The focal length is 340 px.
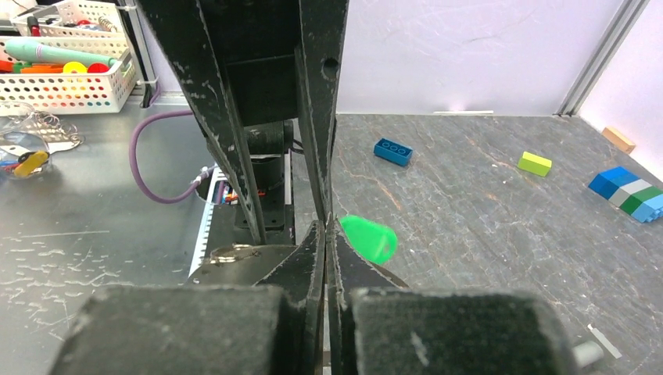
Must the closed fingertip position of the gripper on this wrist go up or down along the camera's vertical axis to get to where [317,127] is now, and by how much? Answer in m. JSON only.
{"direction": "up", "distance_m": 0.045}

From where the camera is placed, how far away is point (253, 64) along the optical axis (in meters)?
0.166

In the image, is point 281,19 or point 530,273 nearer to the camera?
point 281,19

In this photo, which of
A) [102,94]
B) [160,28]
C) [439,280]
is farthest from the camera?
[102,94]

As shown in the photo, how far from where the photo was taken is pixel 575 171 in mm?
643

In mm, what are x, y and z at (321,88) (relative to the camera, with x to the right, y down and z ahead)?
(-4, -45, 151)

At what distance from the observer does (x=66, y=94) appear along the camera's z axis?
61.5cm

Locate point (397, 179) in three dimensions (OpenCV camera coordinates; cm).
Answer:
(11.7, -1.6, 58.4)

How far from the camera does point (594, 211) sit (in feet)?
1.840

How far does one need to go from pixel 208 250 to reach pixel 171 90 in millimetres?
461

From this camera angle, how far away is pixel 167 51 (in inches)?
5.09

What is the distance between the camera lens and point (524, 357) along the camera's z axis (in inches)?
1.19

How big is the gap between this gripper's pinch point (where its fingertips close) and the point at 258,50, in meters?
0.088

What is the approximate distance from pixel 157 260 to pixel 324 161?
14.00 inches

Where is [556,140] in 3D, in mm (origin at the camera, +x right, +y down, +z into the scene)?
(488, -104, 722)

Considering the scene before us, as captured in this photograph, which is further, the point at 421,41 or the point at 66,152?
the point at 421,41

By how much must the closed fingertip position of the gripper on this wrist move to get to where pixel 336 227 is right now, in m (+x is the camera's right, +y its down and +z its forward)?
(0.004, -0.001, -0.017)

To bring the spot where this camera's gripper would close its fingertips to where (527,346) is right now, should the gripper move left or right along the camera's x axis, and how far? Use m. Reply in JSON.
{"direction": "right", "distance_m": 0.020}

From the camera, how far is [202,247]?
444mm

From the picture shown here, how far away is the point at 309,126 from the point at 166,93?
70.0cm

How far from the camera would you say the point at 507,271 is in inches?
17.98

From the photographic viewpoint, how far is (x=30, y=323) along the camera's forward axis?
0.355m

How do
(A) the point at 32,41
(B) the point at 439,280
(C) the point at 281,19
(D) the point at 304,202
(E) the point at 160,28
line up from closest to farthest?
(E) the point at 160,28, (C) the point at 281,19, (B) the point at 439,280, (D) the point at 304,202, (A) the point at 32,41

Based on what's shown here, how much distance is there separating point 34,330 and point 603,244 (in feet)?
2.435

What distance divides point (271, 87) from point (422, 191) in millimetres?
432

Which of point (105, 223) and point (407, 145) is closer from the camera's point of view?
point (105, 223)

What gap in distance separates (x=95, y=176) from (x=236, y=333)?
0.615 metres
